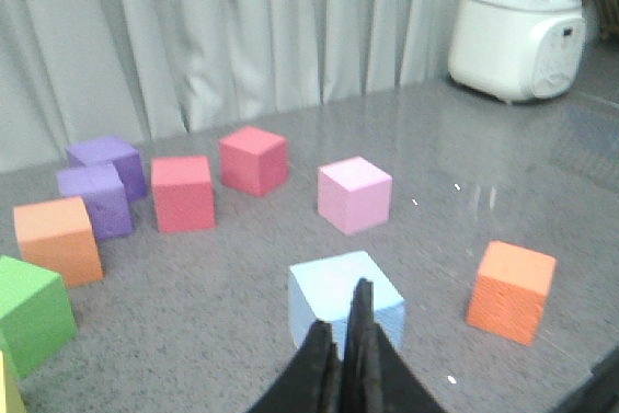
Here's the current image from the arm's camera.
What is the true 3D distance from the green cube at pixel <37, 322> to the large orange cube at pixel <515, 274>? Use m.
Approximately 0.390 m.
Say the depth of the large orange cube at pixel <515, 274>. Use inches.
Approximately 18.4 in.
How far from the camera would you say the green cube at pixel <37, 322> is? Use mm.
Approximately 421 mm.
